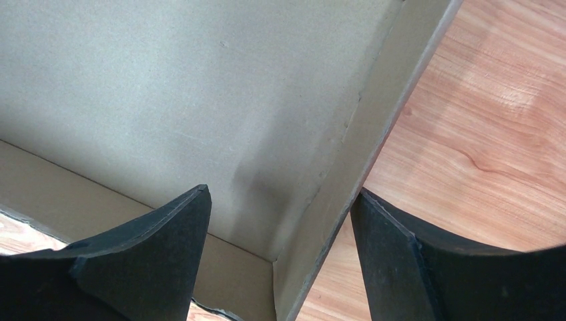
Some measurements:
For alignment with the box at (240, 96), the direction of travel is left.
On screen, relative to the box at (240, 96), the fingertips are lower.
